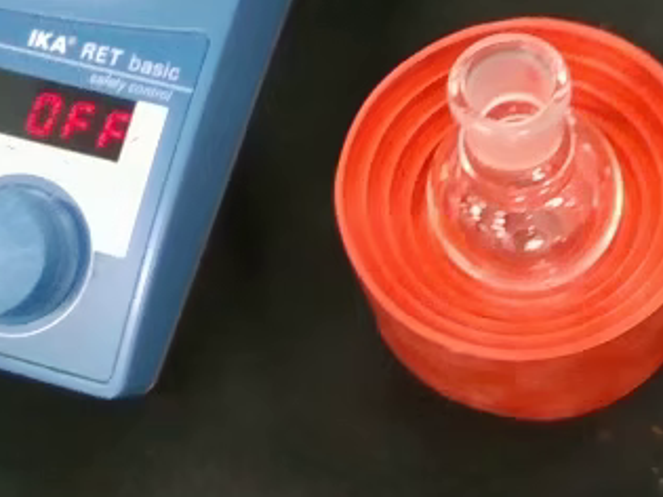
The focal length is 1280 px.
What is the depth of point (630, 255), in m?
0.319
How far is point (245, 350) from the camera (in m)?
0.349
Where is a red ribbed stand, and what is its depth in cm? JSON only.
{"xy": [546, 356], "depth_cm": 29.5}
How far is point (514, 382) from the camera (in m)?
0.310
